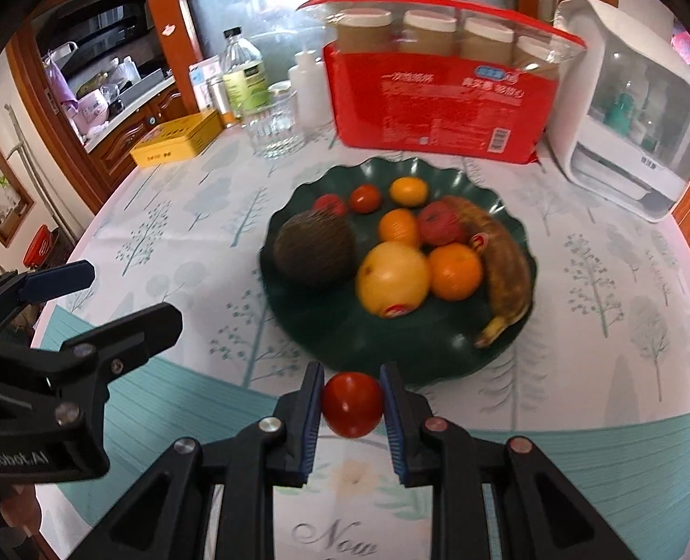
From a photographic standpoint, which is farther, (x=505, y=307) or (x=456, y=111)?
(x=456, y=111)

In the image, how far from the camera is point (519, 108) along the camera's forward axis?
0.247 meters

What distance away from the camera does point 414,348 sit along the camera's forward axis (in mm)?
198

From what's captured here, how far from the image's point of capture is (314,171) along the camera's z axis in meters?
0.340

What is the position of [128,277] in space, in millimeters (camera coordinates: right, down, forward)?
(-269, -8, 281)

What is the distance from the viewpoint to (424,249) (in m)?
0.224

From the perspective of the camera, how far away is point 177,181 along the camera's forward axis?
1.254ft

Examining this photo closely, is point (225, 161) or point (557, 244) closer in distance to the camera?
point (557, 244)

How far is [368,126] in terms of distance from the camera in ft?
1.058

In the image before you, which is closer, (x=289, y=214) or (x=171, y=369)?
(x=171, y=369)

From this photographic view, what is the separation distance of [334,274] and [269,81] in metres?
0.430

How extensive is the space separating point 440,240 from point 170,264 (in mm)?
281

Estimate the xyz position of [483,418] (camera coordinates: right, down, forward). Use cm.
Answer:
(10.0, 9.9, 17.2)

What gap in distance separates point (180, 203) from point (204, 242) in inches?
4.39

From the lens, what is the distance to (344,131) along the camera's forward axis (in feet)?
1.131

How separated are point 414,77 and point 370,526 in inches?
15.98

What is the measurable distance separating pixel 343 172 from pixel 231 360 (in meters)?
0.219

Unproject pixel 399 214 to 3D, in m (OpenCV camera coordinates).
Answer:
(0.044, -0.053, 0.225)

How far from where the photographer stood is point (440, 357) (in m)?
0.186

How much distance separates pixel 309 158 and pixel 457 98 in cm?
20.6

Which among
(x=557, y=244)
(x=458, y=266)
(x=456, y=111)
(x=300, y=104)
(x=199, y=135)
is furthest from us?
(x=199, y=135)

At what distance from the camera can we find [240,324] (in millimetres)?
232

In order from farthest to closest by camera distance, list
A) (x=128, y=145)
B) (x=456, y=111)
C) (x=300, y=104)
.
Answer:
(x=128, y=145)
(x=300, y=104)
(x=456, y=111)
